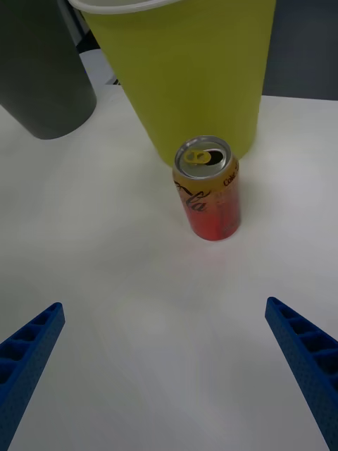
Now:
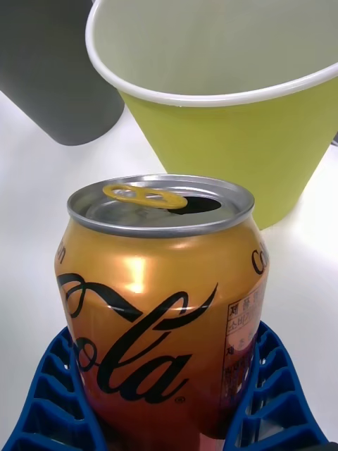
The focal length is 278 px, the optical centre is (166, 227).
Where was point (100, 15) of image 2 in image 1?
out of view
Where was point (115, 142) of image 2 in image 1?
[93, 126]
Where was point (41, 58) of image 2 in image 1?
[24, 46]
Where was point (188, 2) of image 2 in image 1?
out of view
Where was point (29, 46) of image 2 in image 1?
[14, 34]
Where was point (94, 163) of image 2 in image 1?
[77, 145]
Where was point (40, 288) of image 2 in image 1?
[41, 248]
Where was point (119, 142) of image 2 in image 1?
[97, 125]
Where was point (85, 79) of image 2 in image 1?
[63, 68]
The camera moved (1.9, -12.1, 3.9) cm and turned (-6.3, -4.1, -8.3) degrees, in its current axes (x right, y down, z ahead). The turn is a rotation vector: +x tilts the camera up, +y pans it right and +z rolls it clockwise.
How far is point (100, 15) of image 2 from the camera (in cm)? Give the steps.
Same point in image 1: out of view, so can't triangulate
Depth by eye ≈ 20.7 cm
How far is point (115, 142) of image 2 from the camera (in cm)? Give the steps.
Same point in image 1: (93, 126)
Lens distortion: small
With the camera's turn undone = (93, 126) rotated by (6.3, 4.1, 8.3) degrees = (129, 83)
Parallax in y = 83 - 142 = -59 px
Pixels from centre = 83 - 227 = -144 px
Depth = (focal length * move down - pixels from centre * move ahead) / parallax = (278 * (-12.1) - (-144) * 3.9) / (-59) = (-3363.8 - (-561.6)) / (-59) = -2802.2 / (-59) = 47.5 cm
